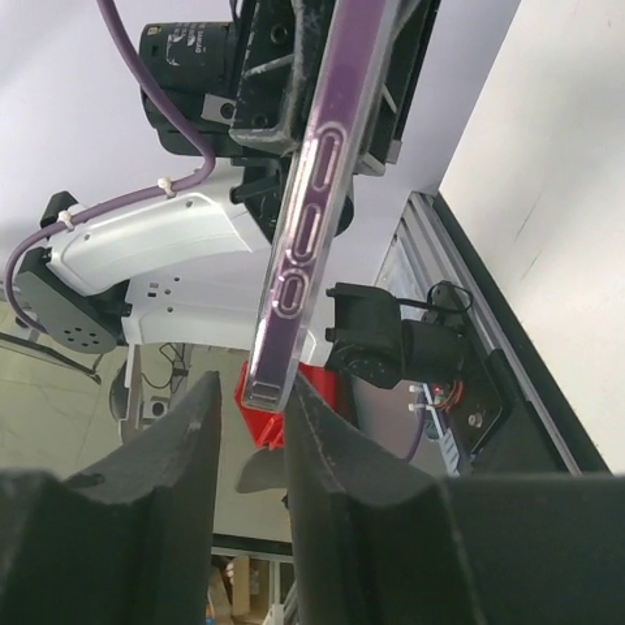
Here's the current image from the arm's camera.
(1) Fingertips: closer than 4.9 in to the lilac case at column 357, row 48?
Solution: Yes.
